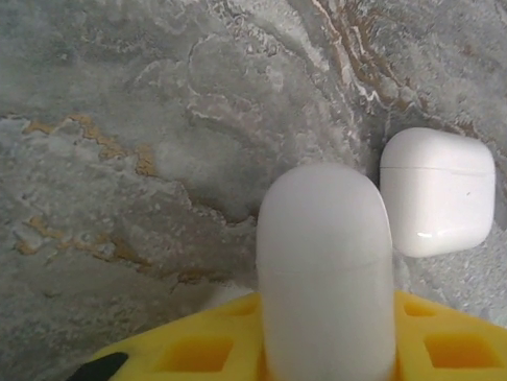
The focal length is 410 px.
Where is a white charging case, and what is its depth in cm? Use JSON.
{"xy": [326, 268], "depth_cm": 5.6}
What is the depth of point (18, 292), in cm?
7.4
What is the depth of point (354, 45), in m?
0.14
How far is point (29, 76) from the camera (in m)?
0.08
